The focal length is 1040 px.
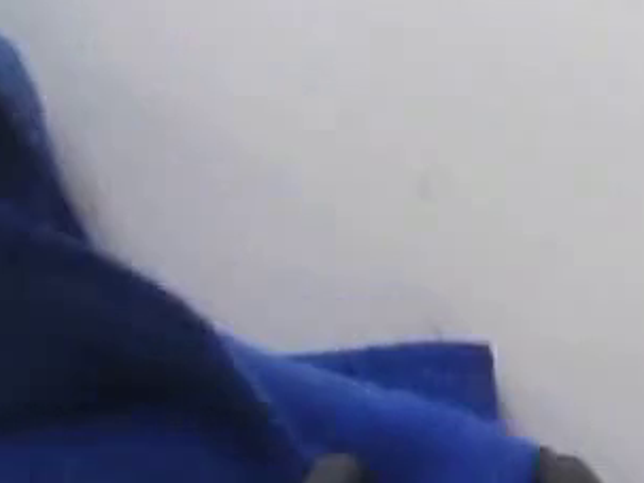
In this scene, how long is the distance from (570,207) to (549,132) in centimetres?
1.5

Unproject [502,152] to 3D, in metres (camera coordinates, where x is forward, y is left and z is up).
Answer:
(0.199, -0.035, 0.017)

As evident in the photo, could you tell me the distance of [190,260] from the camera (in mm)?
202

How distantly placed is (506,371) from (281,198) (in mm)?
54

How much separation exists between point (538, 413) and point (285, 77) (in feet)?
0.267

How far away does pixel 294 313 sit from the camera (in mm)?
197

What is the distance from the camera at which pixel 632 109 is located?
0.647ft

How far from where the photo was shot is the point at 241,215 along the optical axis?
20.3cm

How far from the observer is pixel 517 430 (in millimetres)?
186

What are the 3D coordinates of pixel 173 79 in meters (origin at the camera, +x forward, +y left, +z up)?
(0.211, 0.029, 0.032)

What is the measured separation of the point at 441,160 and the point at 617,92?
1.45 inches

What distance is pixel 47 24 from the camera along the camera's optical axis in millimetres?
217

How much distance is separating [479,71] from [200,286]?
0.068 m

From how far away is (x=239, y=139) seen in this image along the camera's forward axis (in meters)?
0.206

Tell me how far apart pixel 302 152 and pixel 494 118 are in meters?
0.038

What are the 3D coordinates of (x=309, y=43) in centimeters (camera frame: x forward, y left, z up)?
(20.9, 0.2, 3.9)

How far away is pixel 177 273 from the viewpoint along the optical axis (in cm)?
20.2

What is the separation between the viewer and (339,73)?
207 mm
